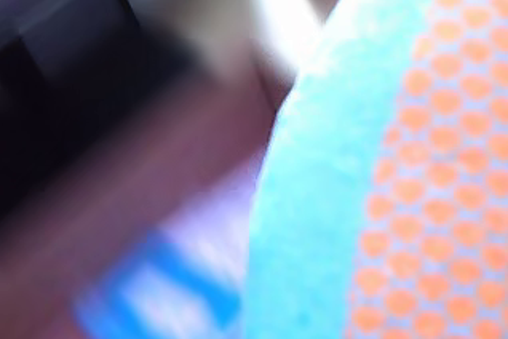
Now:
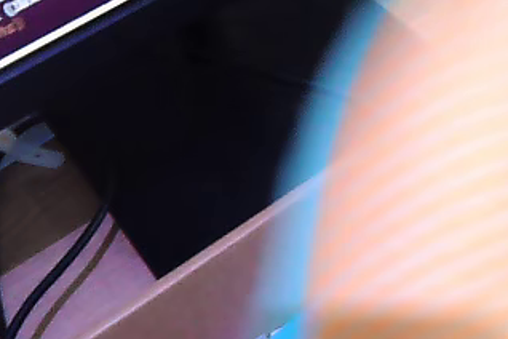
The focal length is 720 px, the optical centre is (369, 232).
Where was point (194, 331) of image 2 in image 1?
[50, 306]
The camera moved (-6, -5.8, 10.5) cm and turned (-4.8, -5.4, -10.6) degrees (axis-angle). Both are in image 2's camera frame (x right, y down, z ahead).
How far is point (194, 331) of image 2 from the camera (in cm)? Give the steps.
Match in image 1: (50, 306)
Lens distortion: small
Corrected for the turn = (50, 306) rotated by (4.8, 5.4, 10.6) degrees = (126, 193)
Parallax in y = 193 - 331 = -138 px
Pixels from centre = 193 - 232 = -39 px
Depth = (focal length * move down - pixels from centre * move ahead) / parallax = (720 * (-5.8) - (-39) * 10.5) / (-138) = (-4176 - (-409.5)) / (-138) = -3766.5 / (-138) = 27.3 cm
